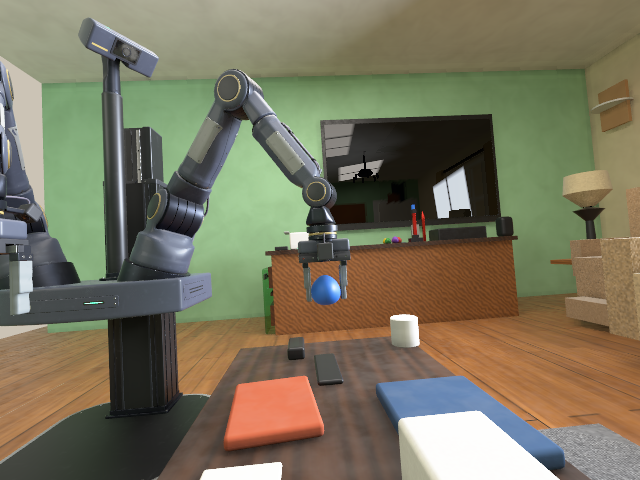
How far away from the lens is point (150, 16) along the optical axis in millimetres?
2950

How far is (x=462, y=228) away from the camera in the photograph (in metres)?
3.171

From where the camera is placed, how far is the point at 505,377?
169.8 cm

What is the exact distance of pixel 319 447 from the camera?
0.492 meters

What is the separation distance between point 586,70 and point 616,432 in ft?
16.560

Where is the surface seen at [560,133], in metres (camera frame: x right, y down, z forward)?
(3.236, -1.433, 4.279)

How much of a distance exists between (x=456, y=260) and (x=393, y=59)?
254.9 cm

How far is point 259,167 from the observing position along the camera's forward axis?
4002mm

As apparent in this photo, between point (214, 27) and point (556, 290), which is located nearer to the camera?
point (214, 27)

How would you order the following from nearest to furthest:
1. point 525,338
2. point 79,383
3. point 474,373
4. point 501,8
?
point 474,373 → point 79,383 → point 525,338 → point 501,8

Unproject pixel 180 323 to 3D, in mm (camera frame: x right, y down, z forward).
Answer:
(-1675, 1003, 3818)

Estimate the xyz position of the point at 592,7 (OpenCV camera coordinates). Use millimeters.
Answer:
(2741, -2339, 3199)

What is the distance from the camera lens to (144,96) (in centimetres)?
395.6

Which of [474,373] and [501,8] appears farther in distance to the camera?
[501,8]

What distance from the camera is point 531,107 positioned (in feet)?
14.015

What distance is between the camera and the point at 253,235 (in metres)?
3.955

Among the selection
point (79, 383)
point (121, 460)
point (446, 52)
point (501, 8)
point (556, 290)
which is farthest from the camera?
point (556, 290)

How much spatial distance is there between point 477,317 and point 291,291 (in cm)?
180.3

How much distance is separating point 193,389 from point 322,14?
11.001 feet

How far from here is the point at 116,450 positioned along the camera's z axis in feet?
2.564

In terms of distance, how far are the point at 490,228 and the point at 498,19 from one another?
7.640 feet

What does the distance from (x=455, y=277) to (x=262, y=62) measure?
127.19 inches
